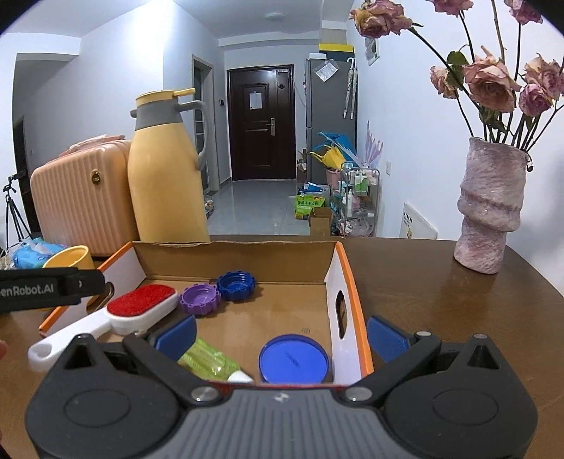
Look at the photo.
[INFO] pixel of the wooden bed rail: Not in view.
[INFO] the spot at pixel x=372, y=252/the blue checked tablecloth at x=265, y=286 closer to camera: Blue checked tablecloth not visible.
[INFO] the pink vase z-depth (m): 0.335
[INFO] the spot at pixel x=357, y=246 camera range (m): 0.495
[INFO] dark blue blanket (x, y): Not in the image.
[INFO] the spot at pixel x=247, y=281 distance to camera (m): 0.361
